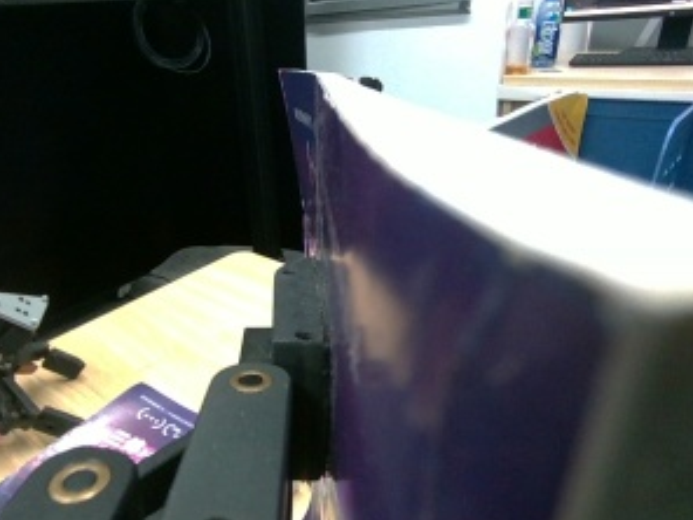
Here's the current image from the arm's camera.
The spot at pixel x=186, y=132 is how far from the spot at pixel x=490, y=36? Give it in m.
In the real scene, the spot at pixel x=490, y=36 and the spot at pixel x=186, y=132 are separated by 1.01 m, point to point.

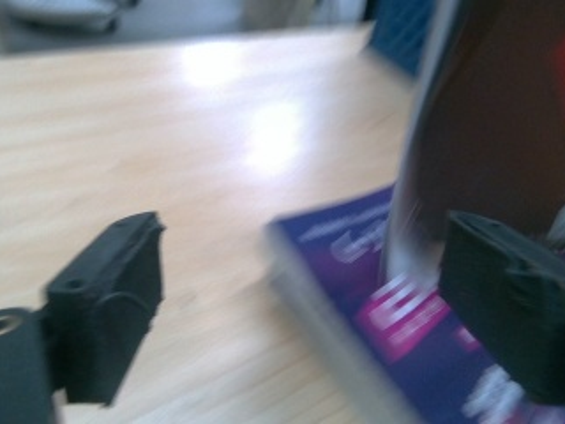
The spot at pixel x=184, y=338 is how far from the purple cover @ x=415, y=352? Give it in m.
In the real scene, the purple cover @ x=415, y=352 and the spot at pixel x=184, y=338 are separated by 0.10 m, point to point.

